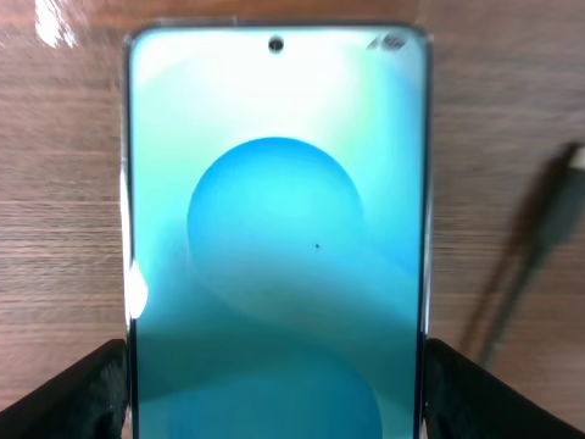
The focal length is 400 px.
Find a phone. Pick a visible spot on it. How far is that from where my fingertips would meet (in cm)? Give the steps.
Where the fingertips would meet: at (276, 359), depth ≈ 9.5 cm
Phone: at (276, 174), depth ≈ 8.5 cm
Forward = object depth − fingertip depth = 8.5 − 9.5 = -1.0 cm
Right of the fingertips ≈ 0.0 cm
Down from the fingertips ≈ -4.3 cm
Distance = √(forward² + right² + down²) = √((-1.0)² + 0.0² + (-4.3)²) = 4.4 cm
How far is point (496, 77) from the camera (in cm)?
11.0
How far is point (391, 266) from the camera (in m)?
0.088
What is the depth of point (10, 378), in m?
0.145
